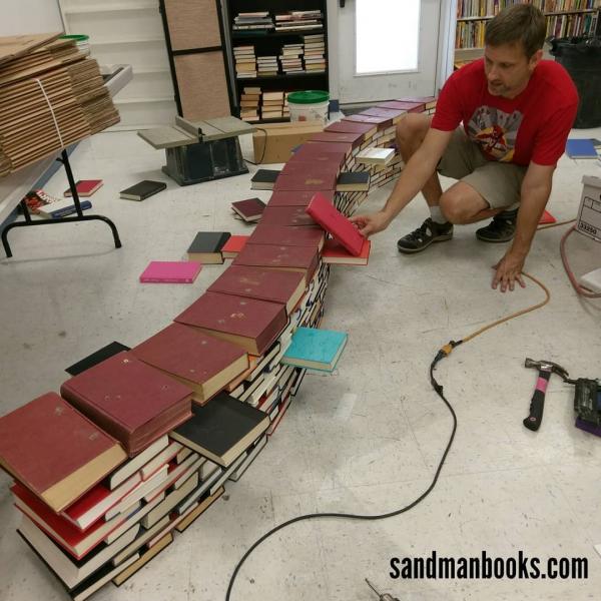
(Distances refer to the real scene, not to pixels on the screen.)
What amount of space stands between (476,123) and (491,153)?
16cm

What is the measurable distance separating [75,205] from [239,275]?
1.56 m

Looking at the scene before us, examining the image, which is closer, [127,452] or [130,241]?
[127,452]

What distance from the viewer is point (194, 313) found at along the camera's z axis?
1.60 meters

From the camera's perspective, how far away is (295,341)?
1.72 m

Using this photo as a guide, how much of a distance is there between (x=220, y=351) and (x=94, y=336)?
3.08ft

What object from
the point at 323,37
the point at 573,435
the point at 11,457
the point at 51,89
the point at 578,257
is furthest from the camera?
the point at 323,37

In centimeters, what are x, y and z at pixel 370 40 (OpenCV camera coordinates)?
(64, -239, 514)

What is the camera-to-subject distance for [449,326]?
210cm

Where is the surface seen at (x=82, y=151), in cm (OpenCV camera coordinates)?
(-173, -118, 445)

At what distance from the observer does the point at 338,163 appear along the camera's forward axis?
2.57 metres

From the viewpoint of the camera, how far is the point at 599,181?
229cm

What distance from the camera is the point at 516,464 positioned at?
4.98 ft

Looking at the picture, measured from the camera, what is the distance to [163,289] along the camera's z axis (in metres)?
2.44

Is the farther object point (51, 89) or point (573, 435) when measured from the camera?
point (51, 89)

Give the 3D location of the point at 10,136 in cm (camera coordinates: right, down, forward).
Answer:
(-94, -53, 182)

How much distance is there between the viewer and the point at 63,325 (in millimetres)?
2242

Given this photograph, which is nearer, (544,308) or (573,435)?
(573,435)

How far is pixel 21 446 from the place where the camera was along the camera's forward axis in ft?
3.88

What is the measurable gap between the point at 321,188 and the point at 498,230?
96 centimetres

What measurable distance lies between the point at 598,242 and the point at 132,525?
7.60 ft

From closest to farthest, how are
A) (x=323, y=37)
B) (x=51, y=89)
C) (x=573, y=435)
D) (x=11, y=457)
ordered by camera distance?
(x=11, y=457) < (x=573, y=435) < (x=51, y=89) < (x=323, y=37)

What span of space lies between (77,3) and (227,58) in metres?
1.35
